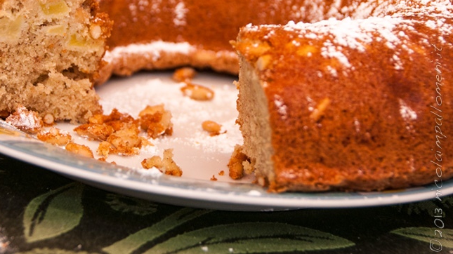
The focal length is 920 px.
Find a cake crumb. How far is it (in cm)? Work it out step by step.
Location: (163, 163)
Edges: (142, 160), (181, 169)
Apparent size = √((181 − 142)² + (169 − 160)²) = 40 px
Real size ≈ 1.8 cm
Distance from the camera = focal length × real size / apparent size = 920 × 1.8 / 40 = 41.4 cm
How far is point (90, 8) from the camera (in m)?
0.45
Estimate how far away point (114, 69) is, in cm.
52.0
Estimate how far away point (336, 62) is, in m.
0.40
